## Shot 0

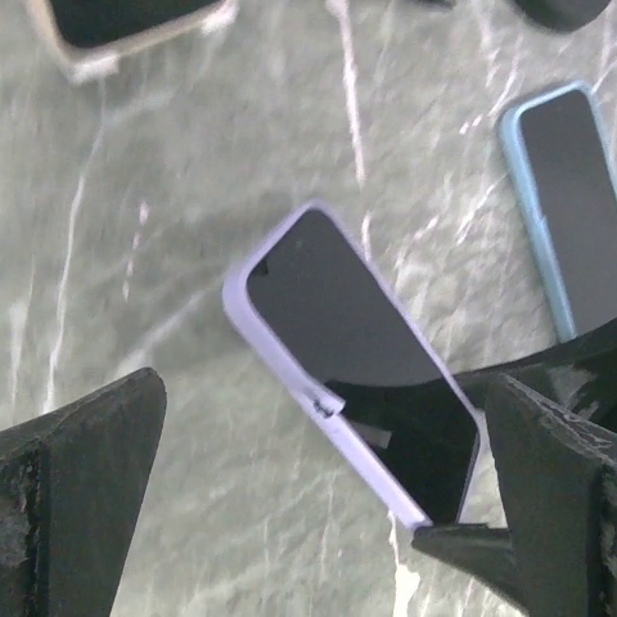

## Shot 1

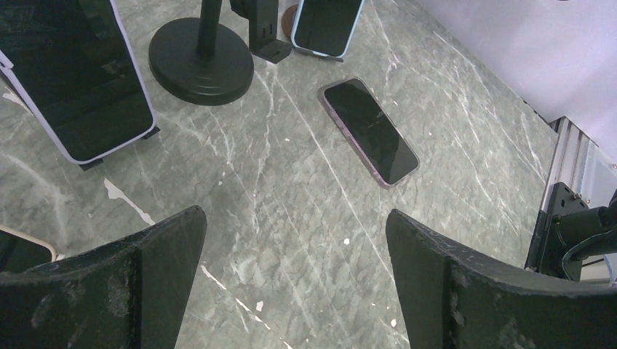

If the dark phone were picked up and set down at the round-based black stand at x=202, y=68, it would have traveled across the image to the right.
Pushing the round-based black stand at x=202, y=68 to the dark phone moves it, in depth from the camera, closer
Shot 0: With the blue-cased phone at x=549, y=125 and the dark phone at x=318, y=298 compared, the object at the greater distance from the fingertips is the blue-cased phone.
